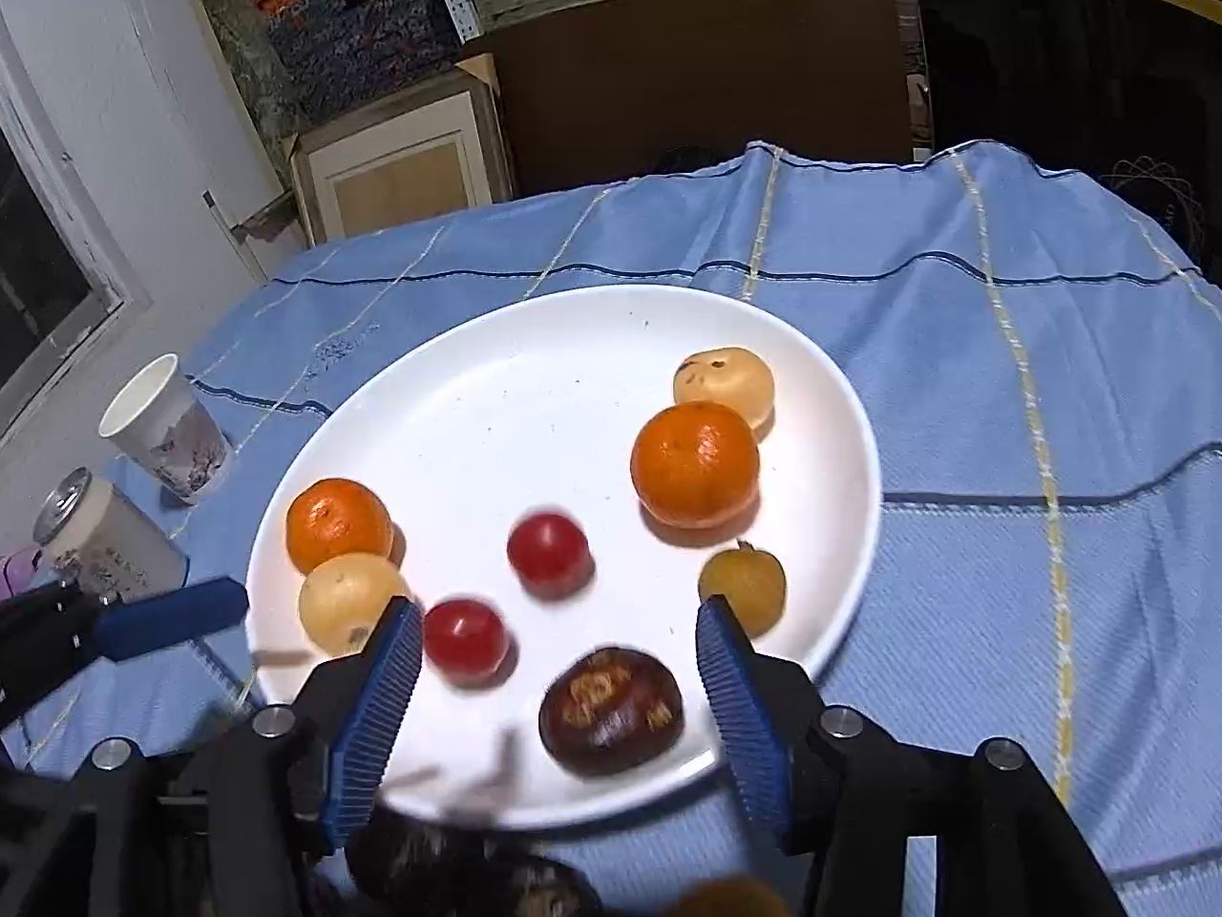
1. With one ping from a sonar on the camera, would it pick up the echo off the orange-yellow fruit at <698, 452> after the one off the paper cup at <157, 422>?
no
2. Swiping on a touchscreen showing this image from the orange-yellow fruit at <698, 452> straight over to the paper cup at <157, 422>, would the swipe go left or right?
left
3. If this photo were mirrored left-to-right, would the orange-yellow fruit at <698, 452> appear on the right or left of the paper cup at <157, 422>?
left
4. Switching sharp focus from the paper cup at <157, 422> to the orange-yellow fruit at <698, 452>, should the focus distance move nearer or farther?
nearer
